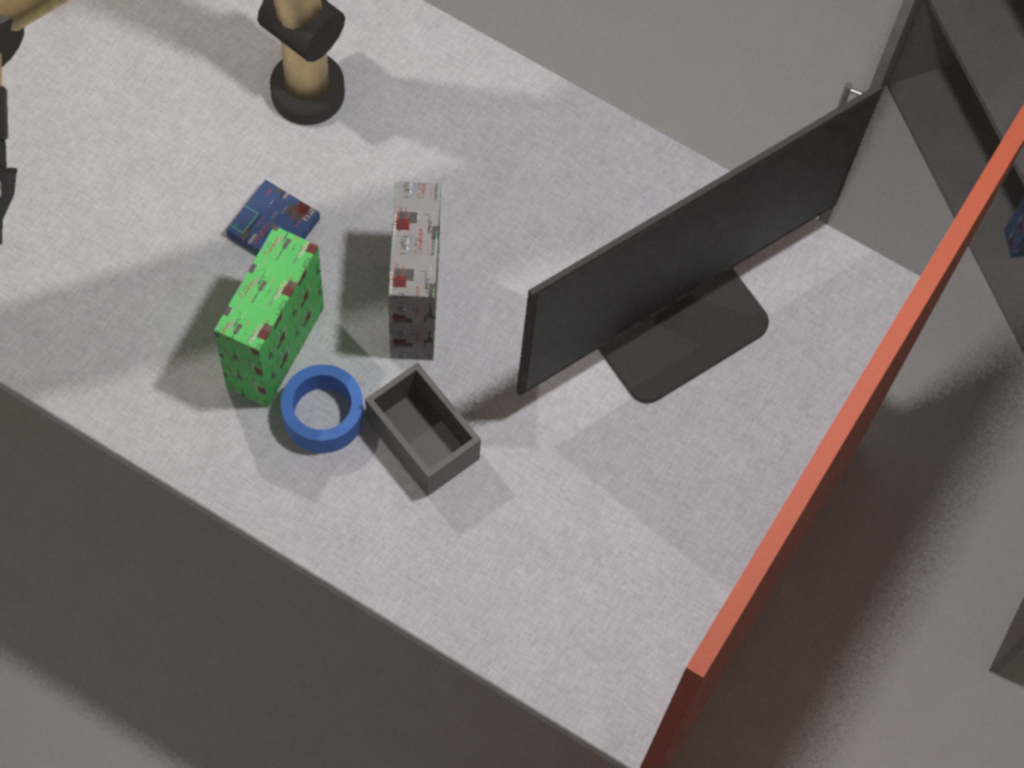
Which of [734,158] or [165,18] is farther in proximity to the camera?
[734,158]

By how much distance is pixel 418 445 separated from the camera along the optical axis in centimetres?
283.0

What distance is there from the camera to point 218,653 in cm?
337.3

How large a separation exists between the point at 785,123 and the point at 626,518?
1.19 meters

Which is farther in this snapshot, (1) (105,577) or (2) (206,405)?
(1) (105,577)

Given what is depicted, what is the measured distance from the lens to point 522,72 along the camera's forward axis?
10.001 ft

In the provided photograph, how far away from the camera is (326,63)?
2.93 metres

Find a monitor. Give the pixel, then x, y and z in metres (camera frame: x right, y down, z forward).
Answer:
[684,265], at (0.217, -0.149, 2.731)

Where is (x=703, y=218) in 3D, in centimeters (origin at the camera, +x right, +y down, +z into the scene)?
(23.1, -20.0, 262.2)

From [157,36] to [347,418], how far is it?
2.150 feet

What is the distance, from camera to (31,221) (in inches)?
115.35

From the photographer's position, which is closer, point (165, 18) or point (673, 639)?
point (673, 639)

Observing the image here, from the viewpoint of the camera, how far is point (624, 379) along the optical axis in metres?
2.87

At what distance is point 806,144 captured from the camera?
8.590 ft

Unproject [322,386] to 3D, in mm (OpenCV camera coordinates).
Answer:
(-249, 3, 2850)

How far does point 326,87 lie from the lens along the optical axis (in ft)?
9.78

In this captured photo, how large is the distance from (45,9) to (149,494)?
1.16 m

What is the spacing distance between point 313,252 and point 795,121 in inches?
51.90
